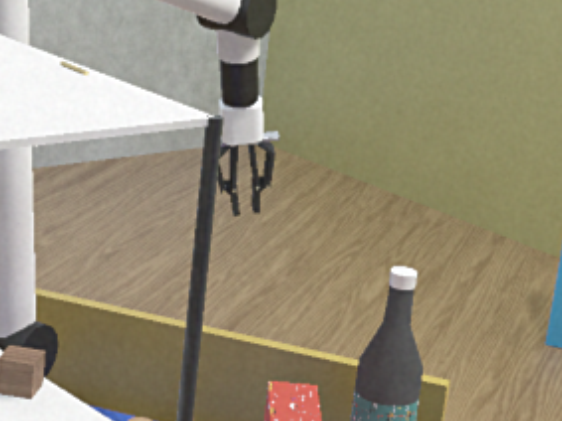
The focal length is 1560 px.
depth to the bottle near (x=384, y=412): 1.79 m
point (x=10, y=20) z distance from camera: 1.63 m
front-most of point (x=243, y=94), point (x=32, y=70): point (x=32, y=70)
